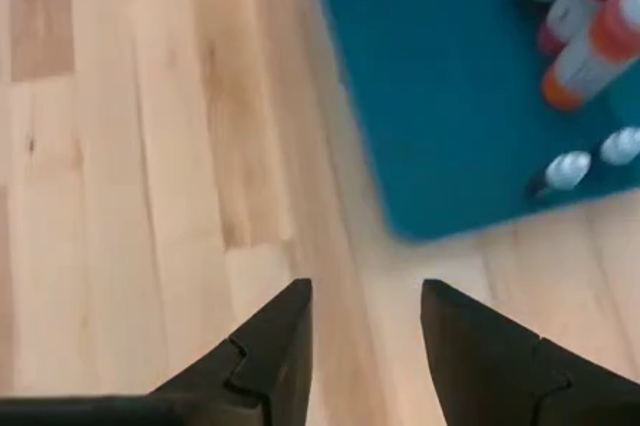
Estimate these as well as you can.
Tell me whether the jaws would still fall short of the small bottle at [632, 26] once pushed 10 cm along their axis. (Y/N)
Y
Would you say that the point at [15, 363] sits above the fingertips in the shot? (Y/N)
N
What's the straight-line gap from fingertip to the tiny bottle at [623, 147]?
22.4 cm
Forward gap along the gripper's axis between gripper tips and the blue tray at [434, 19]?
25.8 cm
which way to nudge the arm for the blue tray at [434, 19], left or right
right
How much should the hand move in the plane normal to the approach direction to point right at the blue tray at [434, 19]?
right by 6.7 cm, up by 7.1 cm
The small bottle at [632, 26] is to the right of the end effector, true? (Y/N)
Y
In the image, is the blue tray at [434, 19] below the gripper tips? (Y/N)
N
